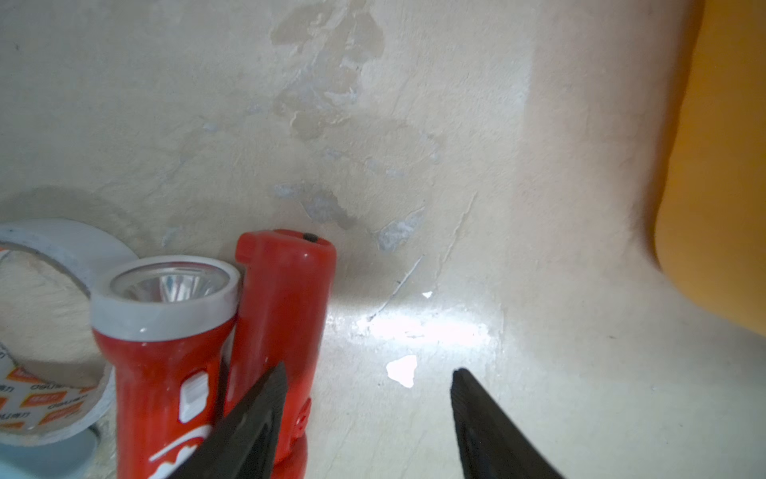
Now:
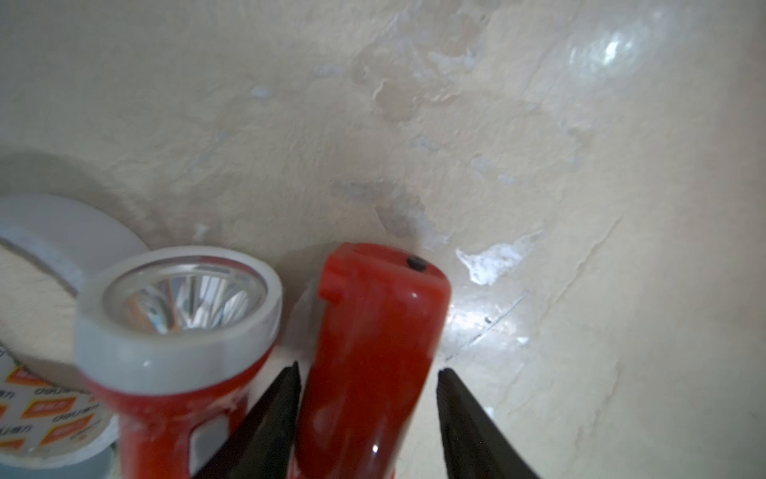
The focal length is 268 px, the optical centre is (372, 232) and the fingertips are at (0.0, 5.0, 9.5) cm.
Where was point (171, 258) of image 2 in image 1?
[157, 263]
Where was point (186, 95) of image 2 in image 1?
[155, 132]
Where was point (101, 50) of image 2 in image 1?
[92, 105]
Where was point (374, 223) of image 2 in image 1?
[301, 213]
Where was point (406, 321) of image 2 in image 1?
[302, 274]
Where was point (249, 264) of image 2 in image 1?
[215, 264]
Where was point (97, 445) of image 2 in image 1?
[89, 418]
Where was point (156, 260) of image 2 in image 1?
[146, 264]
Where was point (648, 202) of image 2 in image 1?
[493, 180]
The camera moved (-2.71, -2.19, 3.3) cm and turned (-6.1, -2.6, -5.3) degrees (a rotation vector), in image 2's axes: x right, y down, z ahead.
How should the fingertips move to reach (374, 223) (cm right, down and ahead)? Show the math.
Same point in image 1: (301, 213)
Lens distortion: small
With the camera's turn undone = (301, 213) rotated by (6.1, 2.6, 5.3) degrees = (316, 178)
Parallax in x = 316 - 374 = -58 px
Pixels from centre = 316 - 372 = -56 px
Depth = (focal length · move right - pixels from centre · move ahead) / parallax = (268 · (-2.71) - (-56) · 3.3) / (-58) = (-726.28 - (-184.8)) / (-58) = -541.48 / (-58) = 9.3 cm
Right of the camera = (x - centre x) · depth / focal length = (374 - 372) · 9.3 / 268 = 0.1 cm
Down from the camera = (y - centre y) · depth / focal length = (223 - 232) · 9.3 / 268 = -0.3 cm
From the fingertips = (right, down, depth) - fingertips = (0.1, -0.3, 9.3) - (0.0, 5.0, 9.5) = (0.1, -5.3, -0.2) cm
If I closed now, would that point be between the fingertips? no
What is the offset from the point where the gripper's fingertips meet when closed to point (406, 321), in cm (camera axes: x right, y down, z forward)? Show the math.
Same point in image 1: (302, 274)
Lens distortion: small
With the camera's turn undone = (302, 274) rotated by (6.1, 2.6, 5.3) degrees = (313, 239)
Parallax in x = 313 - 406 = -93 px
Pixels from centre = 313 - 372 = -59 px
Depth = (focal length · move right - pixels from centre · move ahead) / parallax = (268 · (-2.71) - (-59) · 3.3) / (-93) = (-726.28 - (-194.7)) / (-93) = -531.58 / (-93) = 5.7 cm
Right of the camera = (x - centre x) · depth / focal length = (406 - 372) · 5.7 / 268 = 0.7 cm
Down from the camera = (y - centre y) · depth / focal length = (321 - 232) · 5.7 / 268 = 1.9 cm
From the fingertips = (right, down, depth) - fingertips = (0.7, 1.9, 5.7) - (0.0, 5.0, 9.5) = (0.7, -3.1, -3.8) cm
If I closed now, would that point be between the fingertips? no
